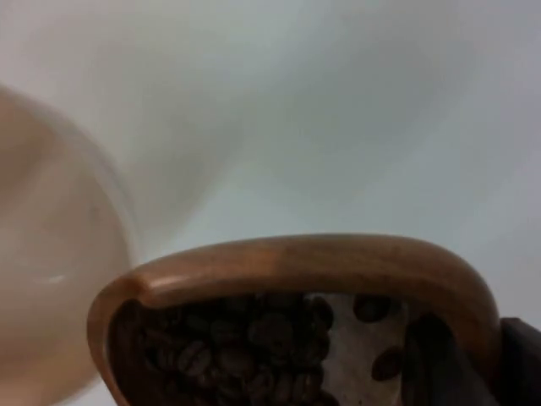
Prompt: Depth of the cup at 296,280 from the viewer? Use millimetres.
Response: Close to 106 millimetres.

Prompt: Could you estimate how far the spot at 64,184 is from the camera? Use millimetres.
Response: I'd estimate 337 millimetres.

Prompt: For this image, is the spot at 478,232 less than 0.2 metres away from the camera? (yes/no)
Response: no

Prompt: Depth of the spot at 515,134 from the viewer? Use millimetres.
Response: 322 millimetres from the camera.

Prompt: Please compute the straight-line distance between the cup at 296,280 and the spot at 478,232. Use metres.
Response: About 0.255 metres.

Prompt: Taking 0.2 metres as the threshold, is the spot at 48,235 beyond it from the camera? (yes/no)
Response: yes

